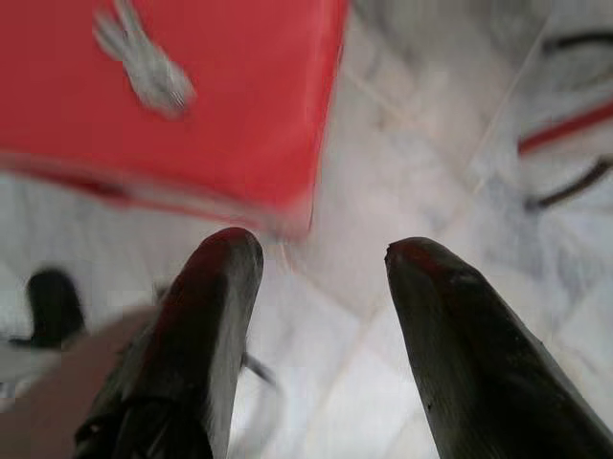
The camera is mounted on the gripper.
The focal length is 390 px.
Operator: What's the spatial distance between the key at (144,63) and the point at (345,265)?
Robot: 50 centimeters
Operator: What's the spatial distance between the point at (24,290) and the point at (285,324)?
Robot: 42 centimeters
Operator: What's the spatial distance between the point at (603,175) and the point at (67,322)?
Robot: 85 centimeters
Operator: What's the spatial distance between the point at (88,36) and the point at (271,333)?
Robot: 53 centimeters
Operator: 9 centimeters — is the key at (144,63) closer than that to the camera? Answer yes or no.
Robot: no
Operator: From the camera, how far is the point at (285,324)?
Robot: 63 centimeters
